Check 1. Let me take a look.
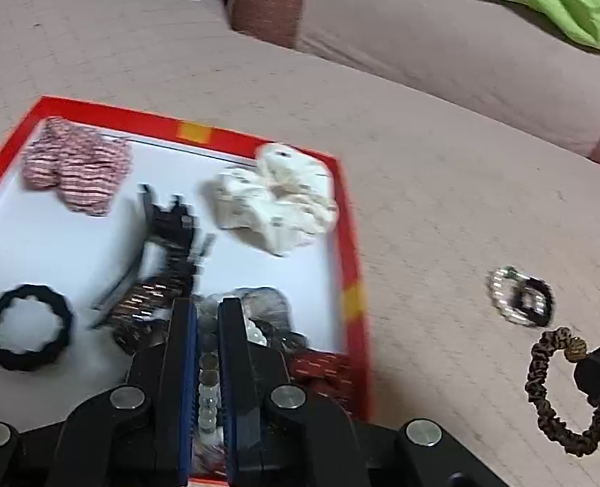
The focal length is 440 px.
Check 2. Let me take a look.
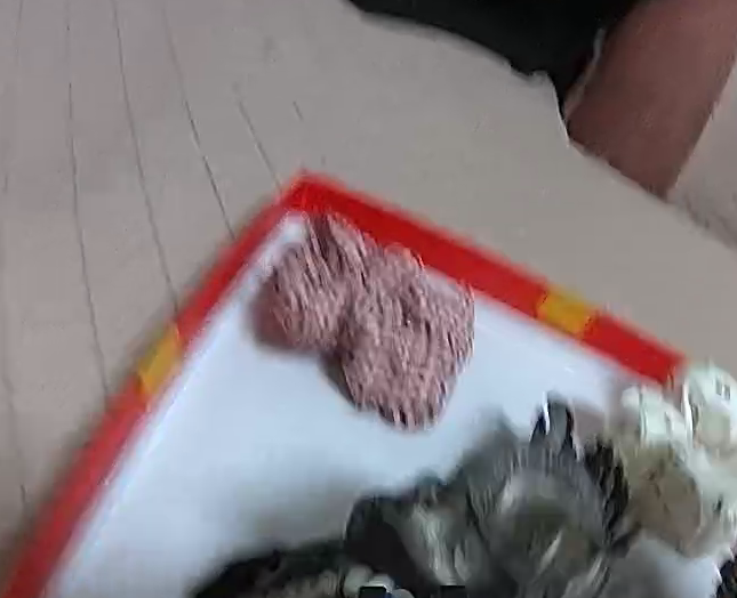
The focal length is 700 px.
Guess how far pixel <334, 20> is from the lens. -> Roughly 0.530 meters from the viewpoint.
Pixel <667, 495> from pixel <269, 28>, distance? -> About 0.414 meters, straight-line.
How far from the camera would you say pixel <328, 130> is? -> Approximately 0.415 meters.
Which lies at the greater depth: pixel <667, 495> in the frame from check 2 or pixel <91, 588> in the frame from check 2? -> Pixel <667, 495> in the frame from check 2.
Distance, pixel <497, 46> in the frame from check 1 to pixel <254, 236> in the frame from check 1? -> Estimated: 0.543 meters.
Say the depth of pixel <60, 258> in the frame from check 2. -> Approximately 0.269 meters.
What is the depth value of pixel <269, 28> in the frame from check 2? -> It's roughly 0.490 meters from the lens.
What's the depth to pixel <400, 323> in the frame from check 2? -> Somewhere near 0.256 meters.
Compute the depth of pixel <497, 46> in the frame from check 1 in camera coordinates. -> Maybe 0.595 meters.
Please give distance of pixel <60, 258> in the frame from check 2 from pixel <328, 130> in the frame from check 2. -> It's about 0.196 meters.
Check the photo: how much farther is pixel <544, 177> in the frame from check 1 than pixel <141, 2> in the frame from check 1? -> Around 0.077 meters deeper.
